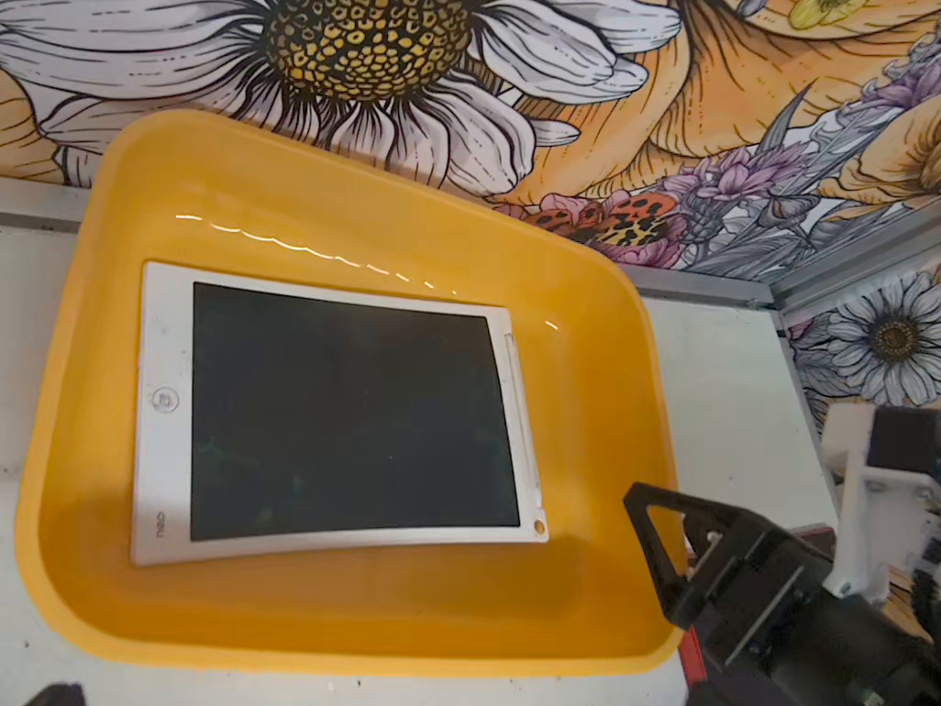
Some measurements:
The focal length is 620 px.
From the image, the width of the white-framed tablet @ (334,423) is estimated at 14.8 cm.
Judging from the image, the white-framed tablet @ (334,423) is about 24.5 cm long.
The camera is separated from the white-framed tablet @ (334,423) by 36.0 cm.
